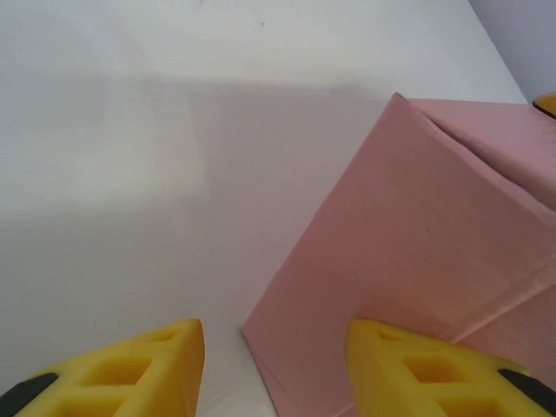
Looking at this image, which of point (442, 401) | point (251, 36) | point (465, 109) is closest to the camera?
point (442, 401)

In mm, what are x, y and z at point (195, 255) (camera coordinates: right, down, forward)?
(-31, 18, 131)

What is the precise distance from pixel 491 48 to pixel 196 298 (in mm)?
617

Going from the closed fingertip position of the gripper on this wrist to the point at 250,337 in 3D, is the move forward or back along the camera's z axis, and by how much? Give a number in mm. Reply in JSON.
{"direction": "forward", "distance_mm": 31}

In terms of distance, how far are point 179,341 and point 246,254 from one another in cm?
6.9

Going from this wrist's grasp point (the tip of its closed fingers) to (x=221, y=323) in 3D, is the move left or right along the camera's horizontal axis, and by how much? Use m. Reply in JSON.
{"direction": "left", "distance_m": 0.022}

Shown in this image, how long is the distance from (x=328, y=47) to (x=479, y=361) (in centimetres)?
23.4

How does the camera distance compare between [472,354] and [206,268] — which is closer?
[472,354]

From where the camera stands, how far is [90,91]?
13.3 centimetres

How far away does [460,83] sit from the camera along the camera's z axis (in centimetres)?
37.9

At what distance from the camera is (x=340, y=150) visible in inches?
8.18

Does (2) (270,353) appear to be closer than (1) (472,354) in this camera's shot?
No

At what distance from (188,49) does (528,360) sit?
0.582 ft

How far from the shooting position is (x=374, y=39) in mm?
297

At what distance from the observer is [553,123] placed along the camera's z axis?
10.8cm

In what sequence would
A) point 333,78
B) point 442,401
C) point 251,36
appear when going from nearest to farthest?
point 442,401 < point 251,36 < point 333,78

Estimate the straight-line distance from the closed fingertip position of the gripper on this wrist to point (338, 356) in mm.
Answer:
18

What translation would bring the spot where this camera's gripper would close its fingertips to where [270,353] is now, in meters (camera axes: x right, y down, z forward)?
(-0.003, 0.016, 0.025)

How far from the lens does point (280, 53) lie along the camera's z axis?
21.2 cm

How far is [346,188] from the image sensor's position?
0.081 m

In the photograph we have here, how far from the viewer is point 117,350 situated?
0.236 ft

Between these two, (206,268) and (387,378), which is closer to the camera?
(387,378)

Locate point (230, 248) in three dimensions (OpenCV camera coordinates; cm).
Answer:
(-1.8, 1.7, 14.0)

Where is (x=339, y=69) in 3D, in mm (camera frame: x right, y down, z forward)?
(46, -99, 244)

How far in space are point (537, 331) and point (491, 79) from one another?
1.663 feet

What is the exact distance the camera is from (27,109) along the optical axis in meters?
0.117

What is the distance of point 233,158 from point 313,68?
0.350 feet
